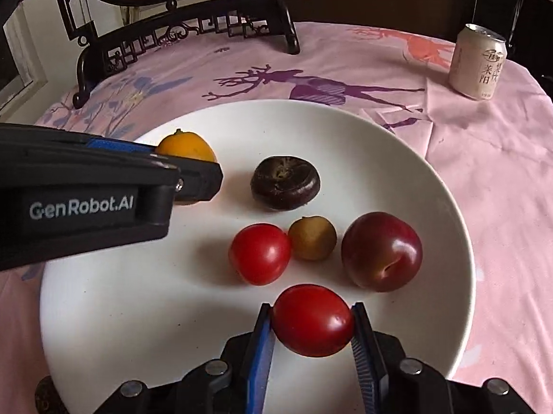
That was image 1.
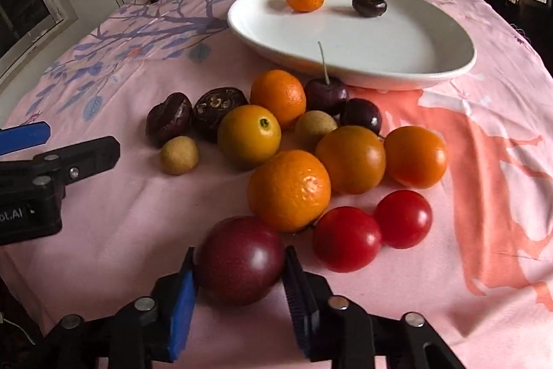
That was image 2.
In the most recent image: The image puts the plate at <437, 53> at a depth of 6.9 inches.
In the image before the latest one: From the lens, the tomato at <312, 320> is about 4.0 inches away.
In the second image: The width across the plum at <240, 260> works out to 1.3 inches.
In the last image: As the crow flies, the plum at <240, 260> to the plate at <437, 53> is 10.4 inches.
